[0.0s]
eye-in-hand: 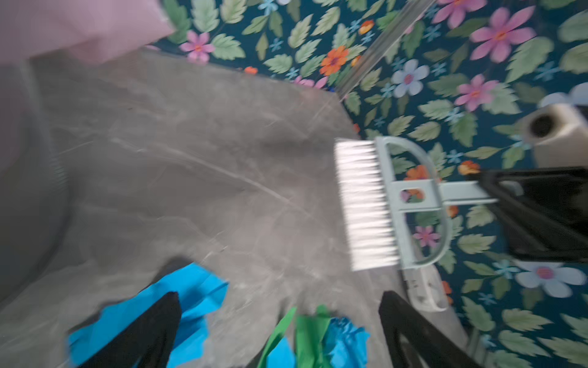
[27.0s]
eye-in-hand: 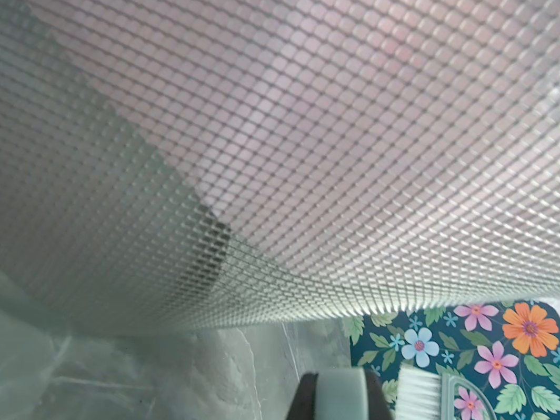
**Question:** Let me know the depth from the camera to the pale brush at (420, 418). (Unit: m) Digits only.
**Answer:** 0.287

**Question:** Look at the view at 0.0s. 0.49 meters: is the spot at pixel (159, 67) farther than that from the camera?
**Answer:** no

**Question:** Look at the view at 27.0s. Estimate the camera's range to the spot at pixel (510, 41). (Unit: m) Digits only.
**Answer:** 0.064

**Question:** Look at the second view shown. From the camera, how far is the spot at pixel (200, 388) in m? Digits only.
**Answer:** 0.264

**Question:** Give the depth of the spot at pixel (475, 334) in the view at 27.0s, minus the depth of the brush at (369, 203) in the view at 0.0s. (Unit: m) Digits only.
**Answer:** 0.615

